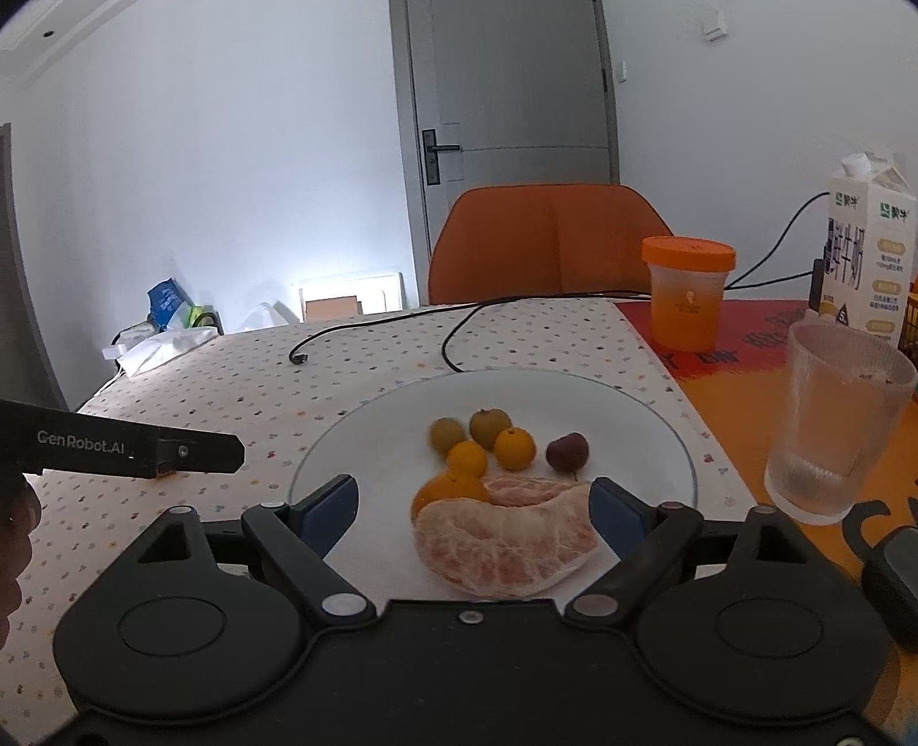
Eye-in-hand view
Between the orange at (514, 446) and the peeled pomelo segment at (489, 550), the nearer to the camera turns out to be the peeled pomelo segment.
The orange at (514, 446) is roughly 2.4 centimetres across.
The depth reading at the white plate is 26.5 centimetres.
